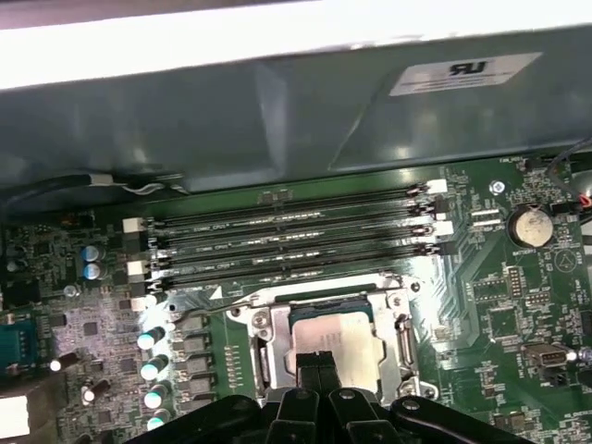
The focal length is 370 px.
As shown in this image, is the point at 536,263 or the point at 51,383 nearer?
the point at 51,383

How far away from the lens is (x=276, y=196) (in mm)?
191

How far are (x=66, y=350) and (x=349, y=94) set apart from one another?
0.615 feet

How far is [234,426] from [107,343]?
0.392 ft

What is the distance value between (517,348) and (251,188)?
0.164 metres

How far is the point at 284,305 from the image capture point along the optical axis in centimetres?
18.3

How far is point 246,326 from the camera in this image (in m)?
0.188

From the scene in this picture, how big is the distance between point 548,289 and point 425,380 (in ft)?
0.273

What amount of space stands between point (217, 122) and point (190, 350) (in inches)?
4.88

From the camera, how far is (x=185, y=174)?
164 mm

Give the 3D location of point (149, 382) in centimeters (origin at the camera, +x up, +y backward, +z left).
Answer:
(-8.0, -18.5, 7.4)

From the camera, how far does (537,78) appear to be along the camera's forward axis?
93 millimetres

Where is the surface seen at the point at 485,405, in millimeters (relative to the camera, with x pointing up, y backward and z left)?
(-95, -191, -101)

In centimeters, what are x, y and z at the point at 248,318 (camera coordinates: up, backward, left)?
(-4.7, -18.6, 2.3)

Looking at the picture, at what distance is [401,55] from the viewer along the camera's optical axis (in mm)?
72

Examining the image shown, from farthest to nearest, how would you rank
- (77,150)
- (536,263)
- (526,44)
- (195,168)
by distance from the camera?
(536,263), (195,168), (77,150), (526,44)

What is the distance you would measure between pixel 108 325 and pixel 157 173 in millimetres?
87

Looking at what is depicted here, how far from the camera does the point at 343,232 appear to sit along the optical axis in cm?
19.1

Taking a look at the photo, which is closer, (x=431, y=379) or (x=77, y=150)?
(x=77, y=150)

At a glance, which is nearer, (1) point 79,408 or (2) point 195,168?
(2) point 195,168

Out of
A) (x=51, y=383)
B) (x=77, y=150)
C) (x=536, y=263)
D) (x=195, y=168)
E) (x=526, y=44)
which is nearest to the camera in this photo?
(x=526, y=44)

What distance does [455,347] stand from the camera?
0.192 meters

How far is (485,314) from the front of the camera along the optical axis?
19.3cm
